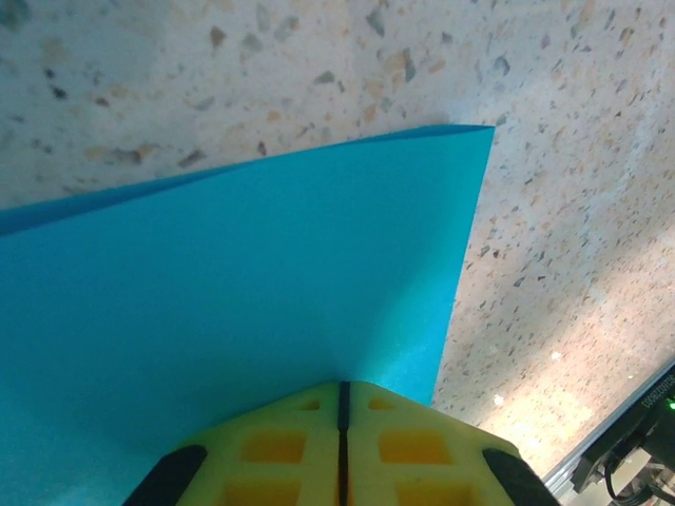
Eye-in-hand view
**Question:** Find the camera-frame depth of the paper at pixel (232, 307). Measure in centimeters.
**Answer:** Estimated at 6.2 centimeters.

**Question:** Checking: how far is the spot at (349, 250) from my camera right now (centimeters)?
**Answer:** The spot at (349, 250) sits about 7.0 centimeters away.

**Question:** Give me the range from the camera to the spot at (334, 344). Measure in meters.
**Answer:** Approximately 0.080 meters.

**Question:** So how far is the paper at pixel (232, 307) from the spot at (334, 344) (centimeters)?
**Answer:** They're about 2.5 centimeters apart.

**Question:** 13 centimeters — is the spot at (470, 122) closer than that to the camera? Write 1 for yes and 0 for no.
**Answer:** 1

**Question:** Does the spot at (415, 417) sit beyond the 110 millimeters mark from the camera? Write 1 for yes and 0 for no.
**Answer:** 0

